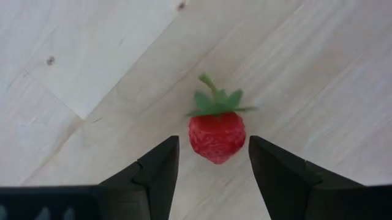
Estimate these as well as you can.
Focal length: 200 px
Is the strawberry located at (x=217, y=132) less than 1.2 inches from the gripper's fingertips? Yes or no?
yes
